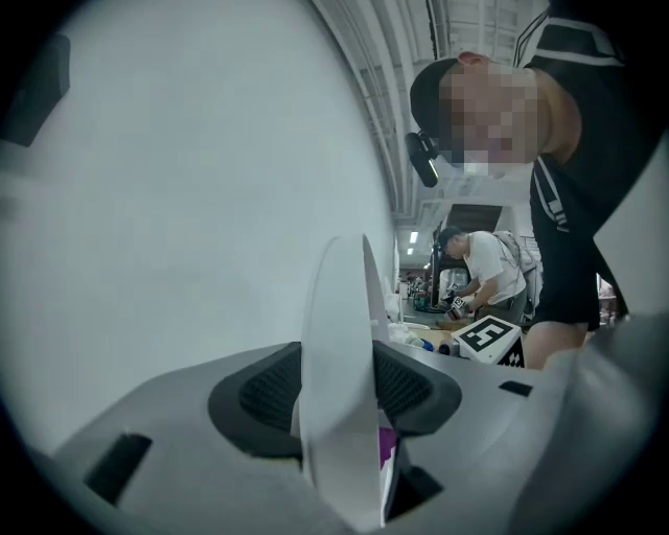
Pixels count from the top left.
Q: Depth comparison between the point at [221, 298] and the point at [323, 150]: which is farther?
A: the point at [323, 150]
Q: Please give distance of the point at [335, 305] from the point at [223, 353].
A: approx. 30.1 centimetres
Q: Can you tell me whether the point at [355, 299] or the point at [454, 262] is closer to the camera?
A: the point at [355, 299]
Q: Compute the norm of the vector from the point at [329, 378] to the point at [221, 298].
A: approx. 26.9 centimetres
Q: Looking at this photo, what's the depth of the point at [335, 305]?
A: approx. 10.0 centimetres
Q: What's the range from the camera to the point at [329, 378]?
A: approx. 8.4 centimetres
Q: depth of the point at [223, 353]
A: approx. 25.0 centimetres
